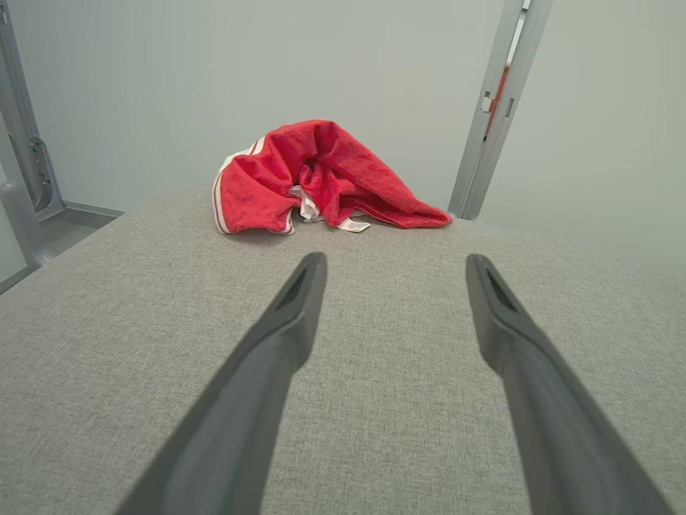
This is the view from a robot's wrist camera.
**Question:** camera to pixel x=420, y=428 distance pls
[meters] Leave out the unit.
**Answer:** 0.203

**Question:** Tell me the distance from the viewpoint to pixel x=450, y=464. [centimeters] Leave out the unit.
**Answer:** 18.9

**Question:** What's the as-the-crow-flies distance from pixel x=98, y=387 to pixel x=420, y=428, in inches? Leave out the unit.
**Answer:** 7.5

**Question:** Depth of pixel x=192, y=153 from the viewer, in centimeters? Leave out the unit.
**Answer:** 81.3

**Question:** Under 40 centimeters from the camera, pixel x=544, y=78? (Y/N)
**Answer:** N.

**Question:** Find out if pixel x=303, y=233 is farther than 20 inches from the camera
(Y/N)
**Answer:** N.

